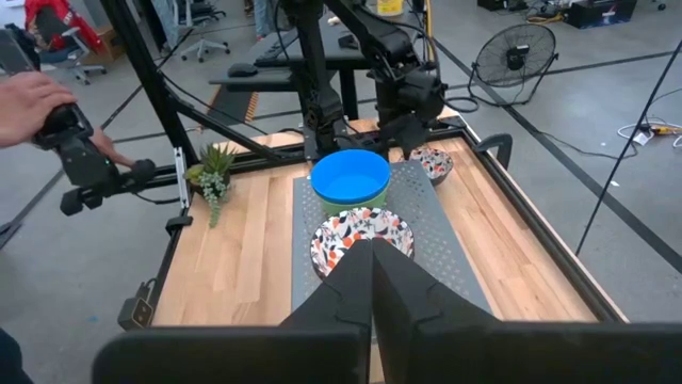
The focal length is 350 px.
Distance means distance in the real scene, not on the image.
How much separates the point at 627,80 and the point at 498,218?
10.105 feet

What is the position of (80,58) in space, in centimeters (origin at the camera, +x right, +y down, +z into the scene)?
(-346.4, -182.5, 458.8)

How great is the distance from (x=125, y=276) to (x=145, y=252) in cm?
17.4

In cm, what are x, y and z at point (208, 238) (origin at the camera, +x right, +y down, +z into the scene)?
(-28.8, 9.7, 76.1)

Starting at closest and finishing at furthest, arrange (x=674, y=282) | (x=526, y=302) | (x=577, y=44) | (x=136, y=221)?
1. (x=526, y=302)
2. (x=674, y=282)
3. (x=136, y=221)
4. (x=577, y=44)

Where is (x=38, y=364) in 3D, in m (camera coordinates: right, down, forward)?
(-1.354, 0.765, 1.550)

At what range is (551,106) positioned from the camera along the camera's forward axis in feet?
8.65

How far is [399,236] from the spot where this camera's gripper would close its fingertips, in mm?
317

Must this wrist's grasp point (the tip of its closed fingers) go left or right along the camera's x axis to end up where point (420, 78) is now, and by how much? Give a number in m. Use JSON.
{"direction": "right", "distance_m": 0.127}

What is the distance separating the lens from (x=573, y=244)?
164.2cm

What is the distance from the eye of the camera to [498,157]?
0.86 meters

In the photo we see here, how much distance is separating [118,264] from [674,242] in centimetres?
283.8

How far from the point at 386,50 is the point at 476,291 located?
1.342 ft

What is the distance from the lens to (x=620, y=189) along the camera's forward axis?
188.0 cm

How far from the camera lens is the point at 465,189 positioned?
77.5cm

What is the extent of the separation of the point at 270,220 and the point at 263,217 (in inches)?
0.80

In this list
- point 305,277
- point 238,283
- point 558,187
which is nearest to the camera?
point 305,277

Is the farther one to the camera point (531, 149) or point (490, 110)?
point (490, 110)

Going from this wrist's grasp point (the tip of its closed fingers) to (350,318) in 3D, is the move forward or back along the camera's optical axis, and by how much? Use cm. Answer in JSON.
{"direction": "back", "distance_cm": 4.9}

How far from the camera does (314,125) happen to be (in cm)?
87.0

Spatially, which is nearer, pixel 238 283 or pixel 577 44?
pixel 238 283

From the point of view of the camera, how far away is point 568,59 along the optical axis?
3224mm

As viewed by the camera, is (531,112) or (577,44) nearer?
(531,112)

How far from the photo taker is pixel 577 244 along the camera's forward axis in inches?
64.45

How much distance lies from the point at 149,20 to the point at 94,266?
3.82 m

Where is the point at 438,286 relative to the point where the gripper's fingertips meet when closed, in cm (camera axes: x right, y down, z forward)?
(1.0, 0.1, -3.7)

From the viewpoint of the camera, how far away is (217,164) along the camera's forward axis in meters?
0.83
